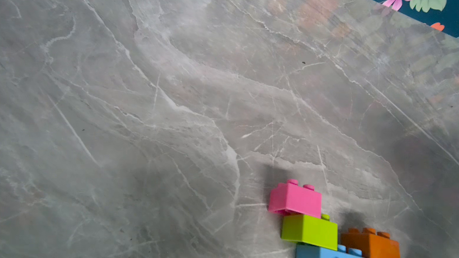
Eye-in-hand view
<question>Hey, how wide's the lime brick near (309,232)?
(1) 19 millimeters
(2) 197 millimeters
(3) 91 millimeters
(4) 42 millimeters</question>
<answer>(1) 19 millimeters</answer>
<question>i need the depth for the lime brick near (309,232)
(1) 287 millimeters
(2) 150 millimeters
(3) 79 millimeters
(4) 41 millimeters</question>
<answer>(2) 150 millimeters</answer>
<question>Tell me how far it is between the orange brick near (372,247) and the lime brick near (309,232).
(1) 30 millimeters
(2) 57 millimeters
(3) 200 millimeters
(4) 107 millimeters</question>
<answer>(2) 57 millimeters</answer>
